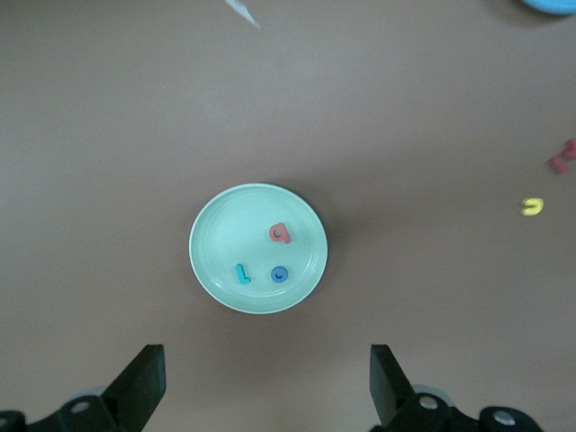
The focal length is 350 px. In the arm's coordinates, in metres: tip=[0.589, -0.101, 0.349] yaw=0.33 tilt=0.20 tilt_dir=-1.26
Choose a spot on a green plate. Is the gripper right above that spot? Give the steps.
Green plate: at (238, 242)
Going straight down, the gripper lands at: (283, 196)
Gap right in the image ≈ -0.069 m
Gap up in the image ≈ -0.071 m
Image right, in the arm's axes = (cos(yaw), sin(yaw)) = (cos(0.33), sin(0.33)) = (0.946, 0.324)
Image up, in the arm's axes = (-sin(yaw), cos(yaw)) = (-0.324, 0.946)
Move = gap right × image right + gap up × image up = -0.069 × (0.946, 0.324) + (-0.071) × (-0.324, 0.946) = (-0.042, -0.090) m
Target = tip + move = (0.589, -0.101) + (-0.042, -0.090) = (0.547, -0.191) m
Length of the move = √((-0.042)² + (-0.090)²) = 0.099 m
Lined up (within 0.02 m)? 0.099 ≥ 0.02, so no
